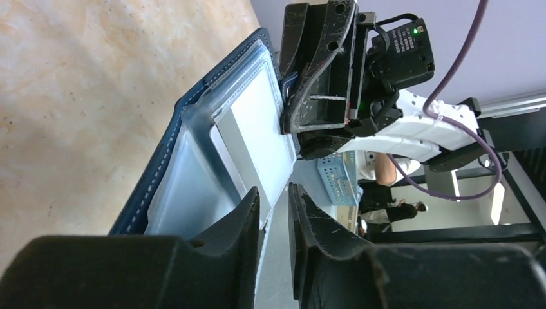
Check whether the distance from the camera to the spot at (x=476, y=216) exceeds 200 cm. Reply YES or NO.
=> YES
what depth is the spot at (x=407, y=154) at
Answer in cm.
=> 49.0 cm
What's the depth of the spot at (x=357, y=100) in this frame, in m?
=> 0.247 m
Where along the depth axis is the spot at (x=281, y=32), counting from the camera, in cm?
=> 66.3 cm
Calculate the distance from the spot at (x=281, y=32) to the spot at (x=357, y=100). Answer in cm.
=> 48.7 cm
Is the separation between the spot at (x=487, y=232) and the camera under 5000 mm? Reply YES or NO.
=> YES
